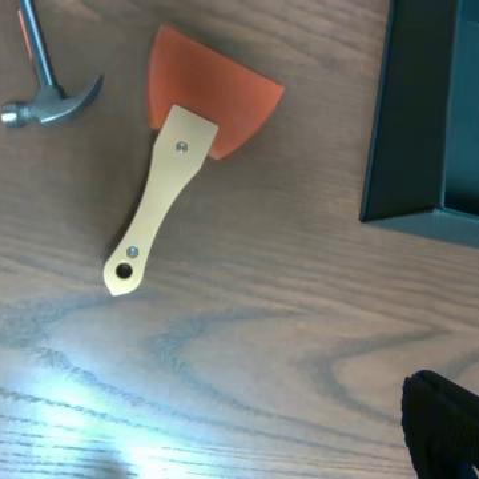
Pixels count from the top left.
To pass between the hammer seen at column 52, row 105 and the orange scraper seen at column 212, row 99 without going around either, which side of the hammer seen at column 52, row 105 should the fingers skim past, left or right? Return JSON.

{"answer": "right"}

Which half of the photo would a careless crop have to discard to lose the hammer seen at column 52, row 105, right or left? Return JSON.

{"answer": "left"}

